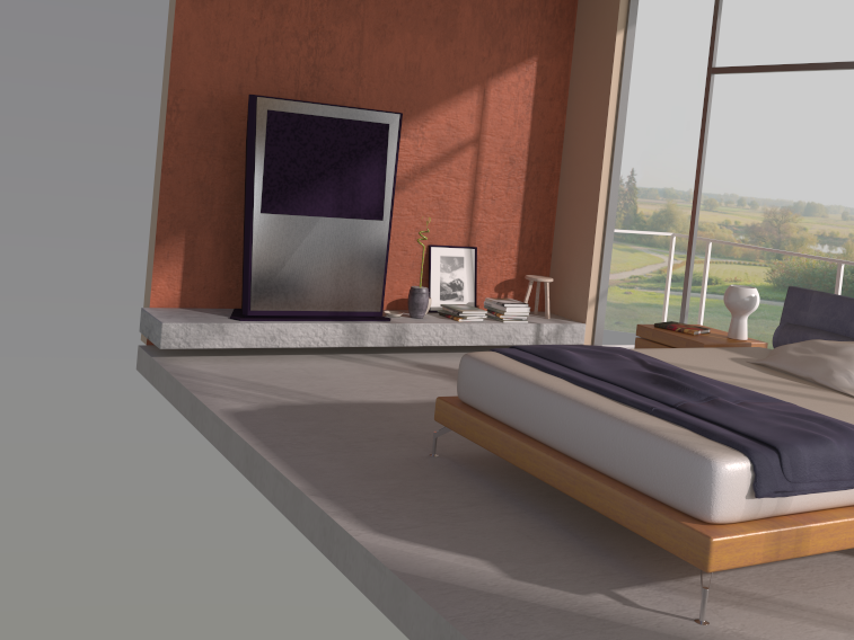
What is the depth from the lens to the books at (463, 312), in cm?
807.1
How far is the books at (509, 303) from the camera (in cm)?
825.6
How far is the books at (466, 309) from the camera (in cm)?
807.4
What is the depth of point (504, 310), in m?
8.240
